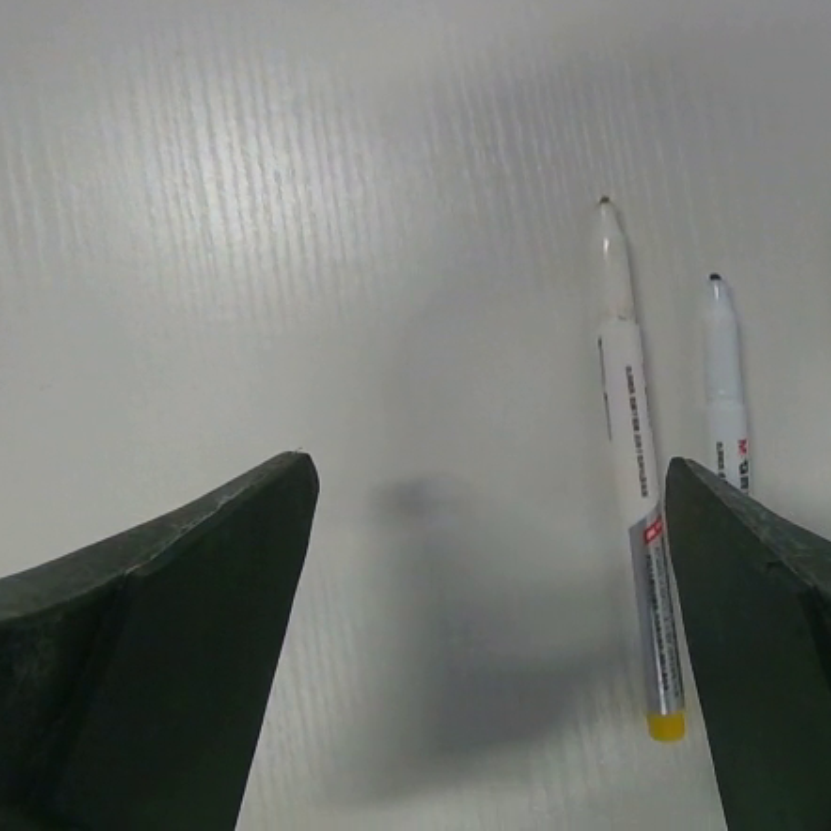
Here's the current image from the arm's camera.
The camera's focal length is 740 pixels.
does the gripper need to shift left to line up with the yellow cap at (666,728)
nope
How far into the scene is the yellow cap at (666,728), counting from the camera (millimeters)? Tell me briefly.
178 mm.
